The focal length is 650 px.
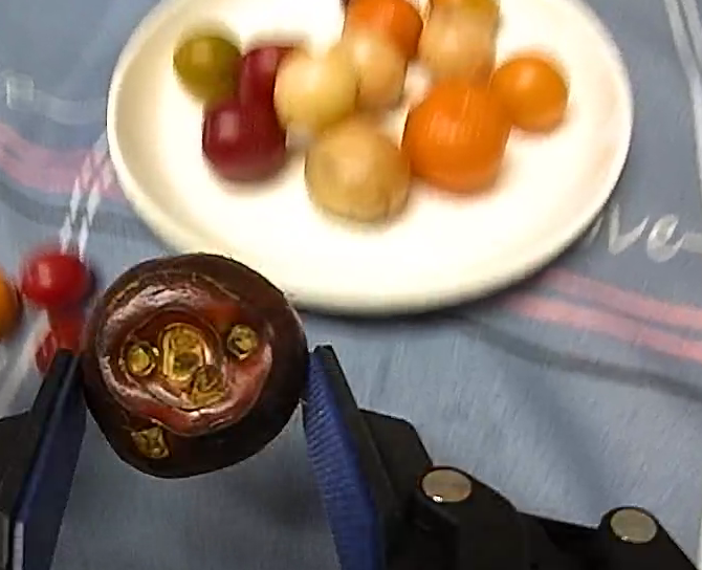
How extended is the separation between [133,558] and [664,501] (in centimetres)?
19.6

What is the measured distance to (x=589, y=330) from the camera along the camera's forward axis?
0.25m

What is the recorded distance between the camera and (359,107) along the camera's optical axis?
0.27 m

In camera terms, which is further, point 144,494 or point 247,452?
point 144,494

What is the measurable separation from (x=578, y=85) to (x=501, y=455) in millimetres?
183

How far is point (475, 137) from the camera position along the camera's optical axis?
0.26 metres

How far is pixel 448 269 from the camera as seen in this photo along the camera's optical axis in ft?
0.85

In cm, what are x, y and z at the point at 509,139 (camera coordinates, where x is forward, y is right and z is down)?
(29.9, 7.8, -6.7)

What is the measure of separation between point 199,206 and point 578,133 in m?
0.18

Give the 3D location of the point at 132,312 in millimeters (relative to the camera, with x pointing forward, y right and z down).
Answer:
(109, -38, 5)

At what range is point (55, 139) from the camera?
32.4 centimetres

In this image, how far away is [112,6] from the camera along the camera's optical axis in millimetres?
385

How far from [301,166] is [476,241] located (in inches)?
3.54

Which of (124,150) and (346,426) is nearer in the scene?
(346,426)

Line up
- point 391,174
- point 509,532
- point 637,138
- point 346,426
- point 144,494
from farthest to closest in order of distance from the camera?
point 637,138
point 391,174
point 144,494
point 346,426
point 509,532

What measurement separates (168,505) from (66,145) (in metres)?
0.21

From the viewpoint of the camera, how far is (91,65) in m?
0.36

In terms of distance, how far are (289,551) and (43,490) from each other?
0.15 metres

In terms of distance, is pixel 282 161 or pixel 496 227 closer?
pixel 496 227

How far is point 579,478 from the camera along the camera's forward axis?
220 millimetres

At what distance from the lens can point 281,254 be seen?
0.27 meters

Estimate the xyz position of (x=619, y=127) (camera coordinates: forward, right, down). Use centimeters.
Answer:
(26.8, 12.5, -6.5)

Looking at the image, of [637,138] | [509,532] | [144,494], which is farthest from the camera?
[637,138]
